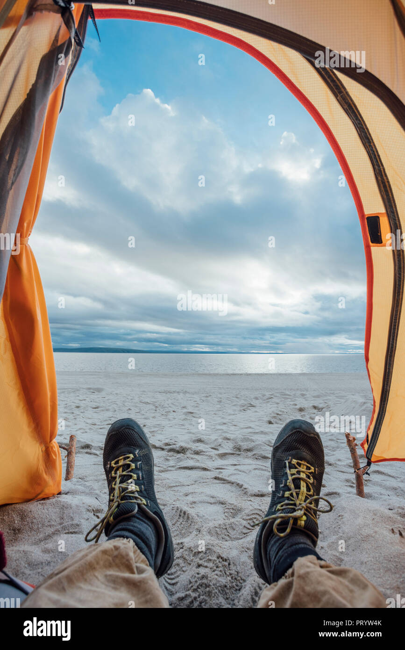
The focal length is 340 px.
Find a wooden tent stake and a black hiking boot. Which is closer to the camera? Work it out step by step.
Wooden tent stake: pixel (356, 465), depth ≈ 70.5 cm
Black hiking boot: pixel (291, 501), depth ≈ 55.2 cm
Depths: 55.2 < 70.5
Answer: black hiking boot
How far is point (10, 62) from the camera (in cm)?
46.4
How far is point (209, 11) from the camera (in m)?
0.529
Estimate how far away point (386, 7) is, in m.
0.507
